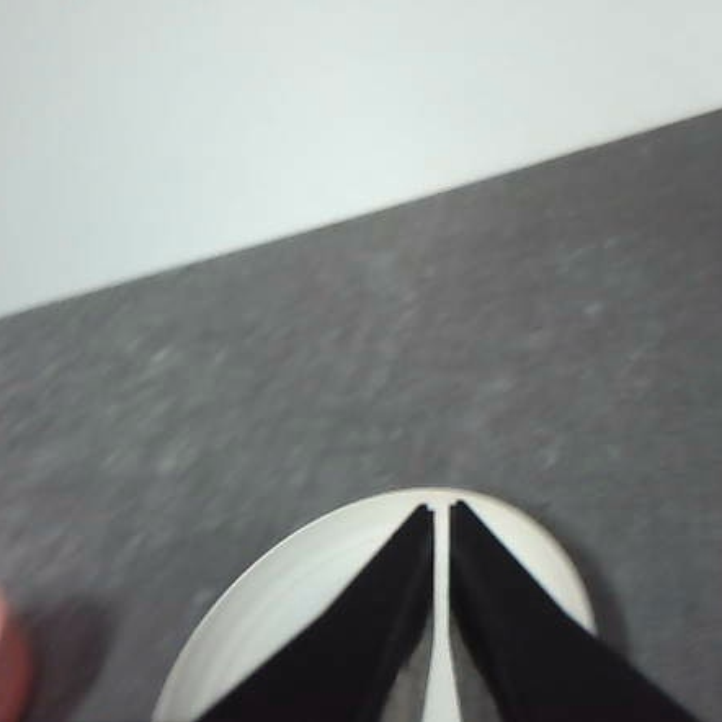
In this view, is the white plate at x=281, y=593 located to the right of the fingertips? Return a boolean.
False
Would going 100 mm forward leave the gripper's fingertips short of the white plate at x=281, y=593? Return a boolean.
True
